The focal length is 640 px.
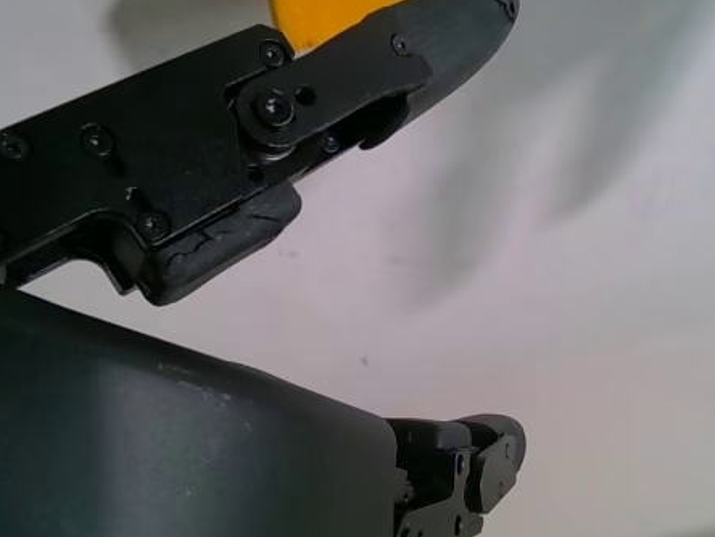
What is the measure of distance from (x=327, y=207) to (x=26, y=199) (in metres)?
0.26

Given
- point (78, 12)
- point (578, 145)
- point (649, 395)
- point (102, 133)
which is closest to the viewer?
point (102, 133)

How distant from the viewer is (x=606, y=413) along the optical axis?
49.2cm

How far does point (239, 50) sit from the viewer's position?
87mm

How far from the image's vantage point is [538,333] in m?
0.46

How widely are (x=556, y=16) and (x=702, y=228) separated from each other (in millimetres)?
209

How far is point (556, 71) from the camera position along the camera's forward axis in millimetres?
286

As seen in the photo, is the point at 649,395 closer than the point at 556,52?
No

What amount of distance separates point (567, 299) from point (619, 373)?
0.10 meters

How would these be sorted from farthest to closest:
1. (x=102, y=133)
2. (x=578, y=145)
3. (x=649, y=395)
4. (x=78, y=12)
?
(x=649, y=395) > (x=578, y=145) > (x=78, y=12) > (x=102, y=133)

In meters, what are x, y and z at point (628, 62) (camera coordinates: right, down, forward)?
(0.123, -0.094, 0.288)

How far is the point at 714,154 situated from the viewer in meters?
0.35

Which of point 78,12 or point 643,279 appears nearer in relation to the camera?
point 78,12

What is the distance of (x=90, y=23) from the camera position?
223 mm

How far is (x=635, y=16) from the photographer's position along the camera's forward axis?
0.27 m

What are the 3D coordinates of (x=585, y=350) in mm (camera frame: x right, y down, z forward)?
(173, 63, 485)

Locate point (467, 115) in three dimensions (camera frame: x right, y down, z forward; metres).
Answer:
(0.052, -0.072, 0.298)

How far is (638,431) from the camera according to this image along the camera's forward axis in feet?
1.62

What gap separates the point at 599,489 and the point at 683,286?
0.566ft

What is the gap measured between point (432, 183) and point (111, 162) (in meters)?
0.26

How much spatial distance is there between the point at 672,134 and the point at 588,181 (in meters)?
0.05

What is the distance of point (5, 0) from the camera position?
21.1 centimetres

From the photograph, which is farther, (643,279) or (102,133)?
(643,279)
